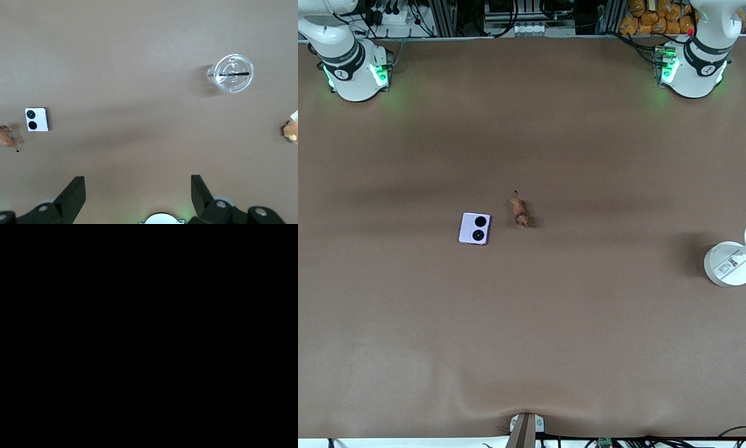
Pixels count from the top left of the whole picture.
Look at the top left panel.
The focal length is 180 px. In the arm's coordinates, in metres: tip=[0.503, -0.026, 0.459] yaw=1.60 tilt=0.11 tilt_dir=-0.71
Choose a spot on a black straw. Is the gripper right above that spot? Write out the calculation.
Black straw: at (231, 74)
Going straight down, the gripper lands at: (155, 103)
Gap right in the image ~ 0.198 m
Gap up in the image ~ 0.093 m
Image right, in the arm's axes = (cos(yaw), sin(yaw)) = (cos(1.60), sin(1.60)) = (-0.029, 1.000)
Image up, in the arm's axes = (-sin(yaw), cos(yaw)) = (-1.000, -0.029)
Move = gap right * image right + gap up * image up = 0.198 * (-0.029, 1.000) + 0.093 * (-1.000, -0.029) = (-0.099, 0.195) m
New position = tip + move = (0.503, -0.026) + (-0.099, 0.195) = (0.404, 0.169) m
Length of the move = sqrt((-0.099)**2 + 0.195**2) = 0.219 m
Lined up (within 0.02 m)? 0.219 >= 0.02, so no
